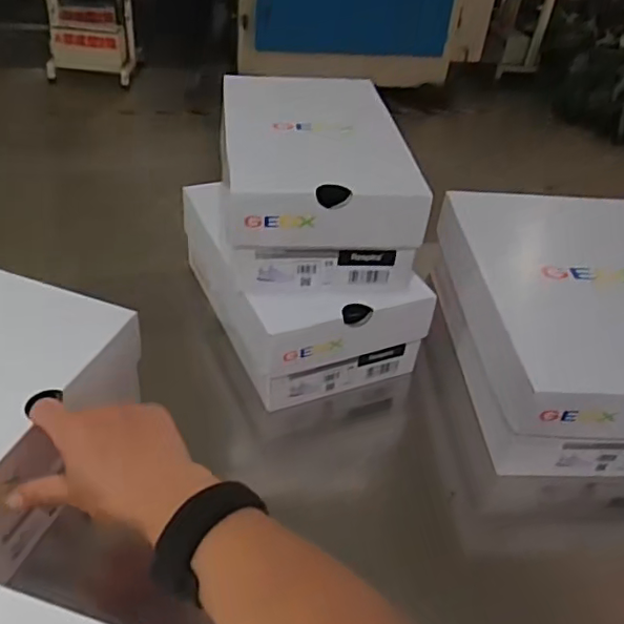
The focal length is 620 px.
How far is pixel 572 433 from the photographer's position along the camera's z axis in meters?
0.52

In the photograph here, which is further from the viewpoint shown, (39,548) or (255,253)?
(255,253)

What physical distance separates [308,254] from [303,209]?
0.156ft

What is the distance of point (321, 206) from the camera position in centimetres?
51.8

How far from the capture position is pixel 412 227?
1.771 feet

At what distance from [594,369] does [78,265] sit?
2184 millimetres

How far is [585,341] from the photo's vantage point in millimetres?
1001

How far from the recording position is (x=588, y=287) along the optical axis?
37.84 inches

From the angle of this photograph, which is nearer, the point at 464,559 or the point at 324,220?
the point at 324,220

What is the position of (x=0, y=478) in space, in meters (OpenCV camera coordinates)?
(-0.197, 0.105, 0.394)

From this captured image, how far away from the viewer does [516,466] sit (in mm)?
552

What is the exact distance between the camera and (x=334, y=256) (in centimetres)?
55.5

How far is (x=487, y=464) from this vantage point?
58.2cm

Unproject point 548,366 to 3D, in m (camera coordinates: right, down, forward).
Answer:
(0.439, 0.100, 1.155)

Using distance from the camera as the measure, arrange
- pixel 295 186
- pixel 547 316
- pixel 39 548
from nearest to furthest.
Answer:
pixel 39 548, pixel 295 186, pixel 547 316

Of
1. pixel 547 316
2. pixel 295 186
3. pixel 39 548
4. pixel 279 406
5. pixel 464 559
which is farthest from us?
pixel 547 316

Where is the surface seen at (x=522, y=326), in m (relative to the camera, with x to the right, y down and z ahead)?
(0.401, 0.027, 1.188)

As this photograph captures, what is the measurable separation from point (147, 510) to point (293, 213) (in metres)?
0.27

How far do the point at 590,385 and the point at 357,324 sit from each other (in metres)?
0.65

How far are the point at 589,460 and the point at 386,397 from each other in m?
0.20

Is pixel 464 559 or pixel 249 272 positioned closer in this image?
pixel 249 272

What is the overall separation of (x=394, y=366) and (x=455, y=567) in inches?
9.64

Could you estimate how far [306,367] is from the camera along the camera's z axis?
0.57 m
